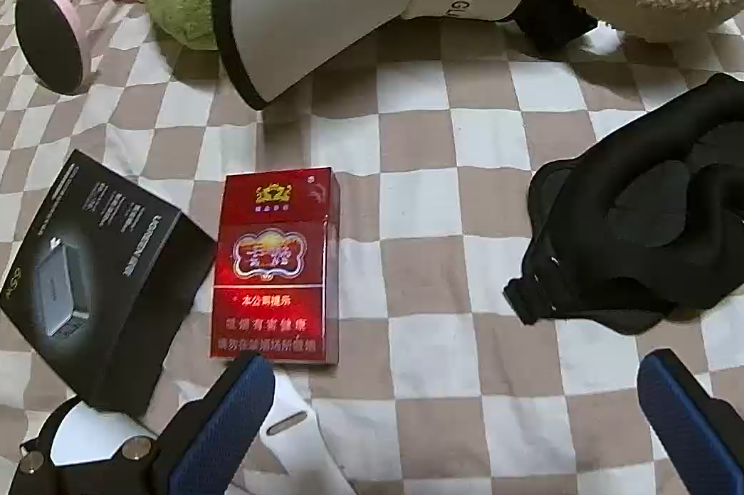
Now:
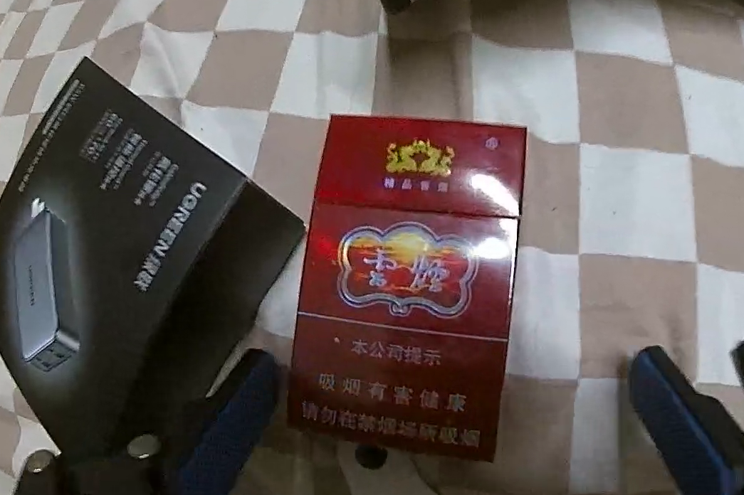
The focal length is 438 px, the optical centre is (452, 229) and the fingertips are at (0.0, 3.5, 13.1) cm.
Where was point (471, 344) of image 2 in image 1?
[305, 290]
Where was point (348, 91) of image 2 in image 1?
[240, 161]
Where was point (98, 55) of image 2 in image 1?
[78, 147]
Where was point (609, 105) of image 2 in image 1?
[401, 145]
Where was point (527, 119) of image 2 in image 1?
[344, 163]
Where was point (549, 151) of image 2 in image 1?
[359, 181]
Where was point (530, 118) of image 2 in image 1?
[347, 162]
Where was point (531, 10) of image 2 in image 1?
[351, 91]
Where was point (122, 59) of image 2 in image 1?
[93, 150]
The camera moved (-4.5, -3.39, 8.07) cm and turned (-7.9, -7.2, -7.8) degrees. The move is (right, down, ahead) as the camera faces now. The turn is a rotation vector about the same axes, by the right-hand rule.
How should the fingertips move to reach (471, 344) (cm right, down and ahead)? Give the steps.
Match in image 1: (305, 290)
Lens distortion: small
Corrected for the turn = (305, 290) rotated by (7.9, 7.2, 7.8) degrees = (362, 212)
Shift in y = 212 - 344 = -132 px
Pixels from centre = 212 - 229 = -17 px
Depth = (focal length × move down - pixels from centre × move ahead) / shift = (438 × (-3.39) - (-17) × 8.07) / (-132) = (-1484.82 - (-137.19)) / (-132) = -1347.63 / (-132) = 10.2 cm
Right of the camera = (x - centre x) × depth / focal length = (471 - 452) × 10.2 / 438 = 0.4 cm
Down from the camera = (y - centre y) × depth / focal length = (344 - 229) × 10.2 / 438 = 2.7 cm
Offset = (right, down, depth) - fingertips = (0.4, 2.7, 10.2) - (0.0, 3.5, 13.1) = (0.4, -0.8, -2.9) cm
Between the fingers? maybe
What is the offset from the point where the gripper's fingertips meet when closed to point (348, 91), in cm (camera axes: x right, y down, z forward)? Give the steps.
Match in image 1: (240, 161)
Lens distortion: too large to triangulate
Estimated depth ≈ 14.7 cm
Right of the camera ≈ -3.7 cm
Down from the camera ≈ -4.9 cm
Offset = (right, down, depth) - fingertips = (-3.7, -4.9, 14.7) - (0.0, 3.5, 13.1) = (-3.7, -8.4, 1.6) cm
Between the fingers? no
